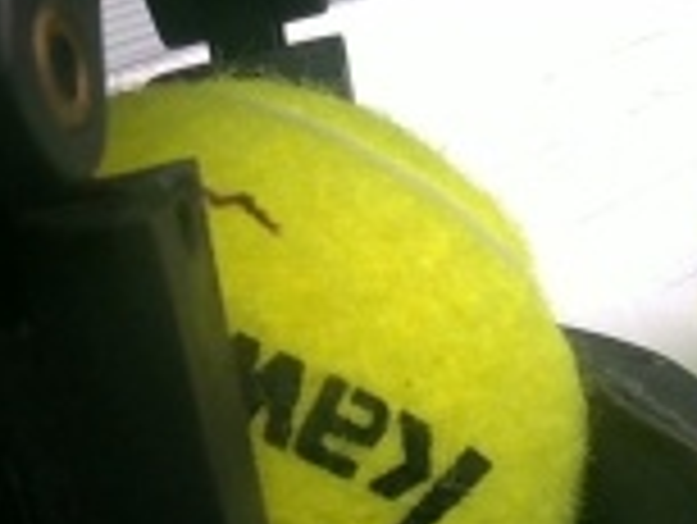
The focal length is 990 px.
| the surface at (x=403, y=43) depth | 357 mm. |
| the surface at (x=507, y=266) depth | 68 mm. |
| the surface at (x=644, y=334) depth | 236 mm. |
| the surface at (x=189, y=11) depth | 108 mm. |
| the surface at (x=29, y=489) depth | 63 mm. |
